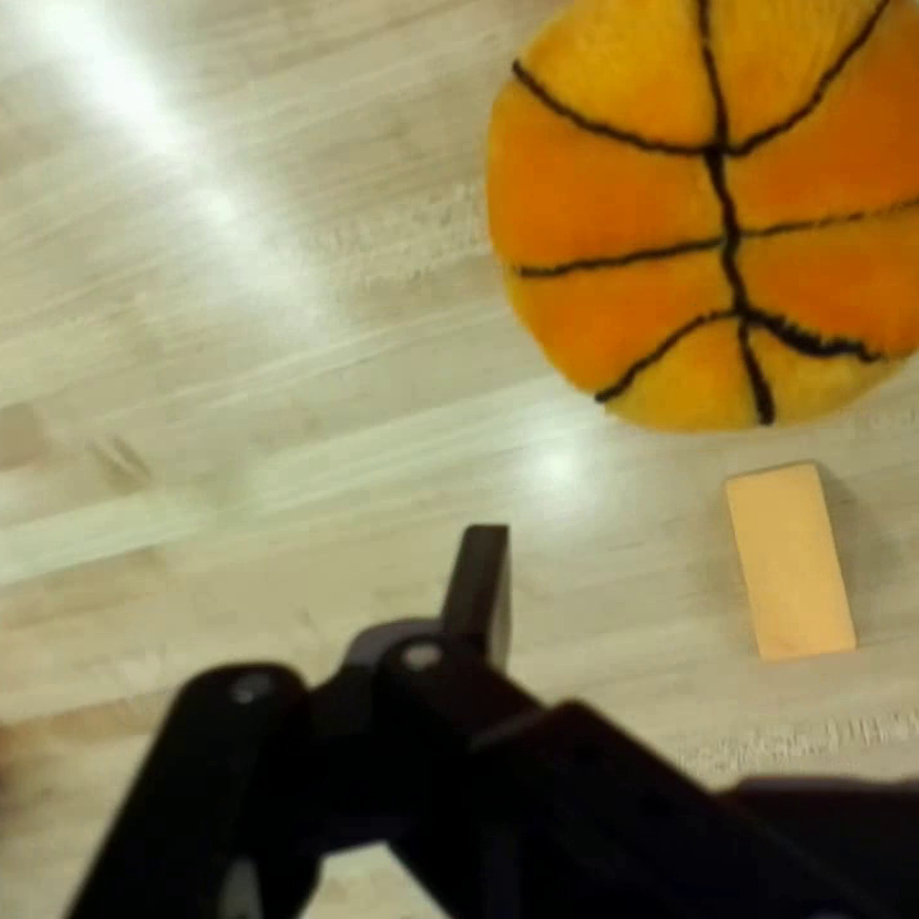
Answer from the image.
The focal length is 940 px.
Query: Along its longest axis, how long is the block @ [779, 508] in inches?
Result: around 2.9 inches
Query: How wide is the block @ [779, 508] where the fingers would close on it in inches?
Result: I'd say 1.5 inches.
